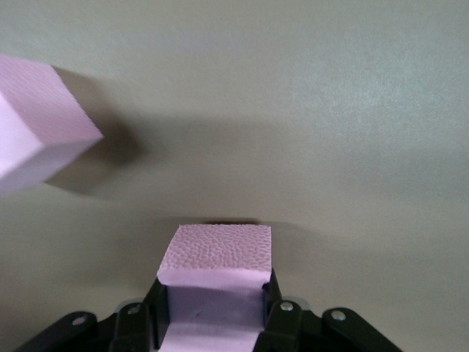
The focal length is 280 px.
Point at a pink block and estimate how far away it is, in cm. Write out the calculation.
Pixel: (215, 268)
Opposite edges: (168, 288), (261, 288)
Size in pixels = 261 − 168 = 93 px
Real size ≈ 4.5 cm
Depth = focal length × real size / size in pixels = 280 × 4.5 / 93 = 13.5 cm
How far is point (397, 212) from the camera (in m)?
0.19
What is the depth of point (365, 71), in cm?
17.6
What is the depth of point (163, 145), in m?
0.20
